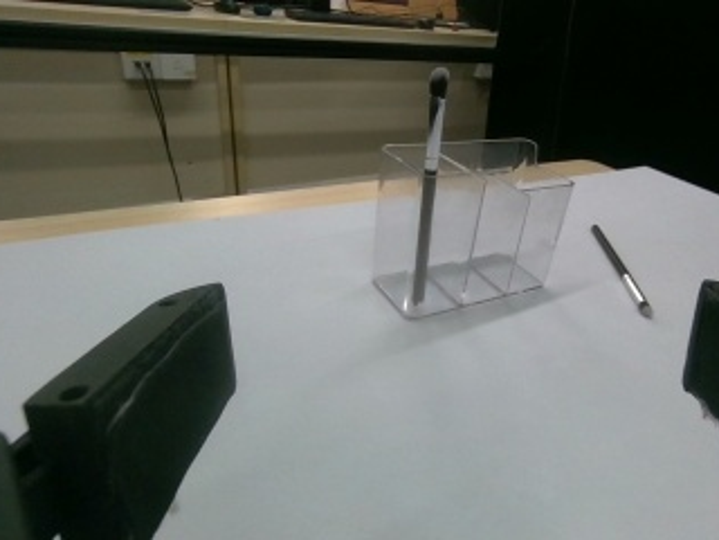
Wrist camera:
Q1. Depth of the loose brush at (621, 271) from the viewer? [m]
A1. 0.412

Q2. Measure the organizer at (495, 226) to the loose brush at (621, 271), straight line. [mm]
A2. 158

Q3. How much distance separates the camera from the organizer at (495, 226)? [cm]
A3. 31.8

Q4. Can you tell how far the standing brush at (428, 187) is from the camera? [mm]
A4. 277

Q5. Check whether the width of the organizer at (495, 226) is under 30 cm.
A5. Yes.

